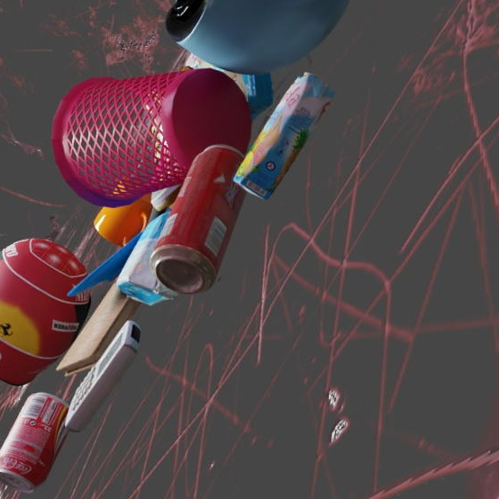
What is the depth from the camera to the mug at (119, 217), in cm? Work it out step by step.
Edge pixels: (94, 228), (152, 209)
Physical size across the line of sight ~ 10.4 cm
Apparent size = sqrt((152 - 94)**2 + (228 - 209)**2) = 61 px
Focal length ~ 830 px
Depth = focal length * physical size / apparent size = 830 * 10.4 / 61 = 141.5 cm
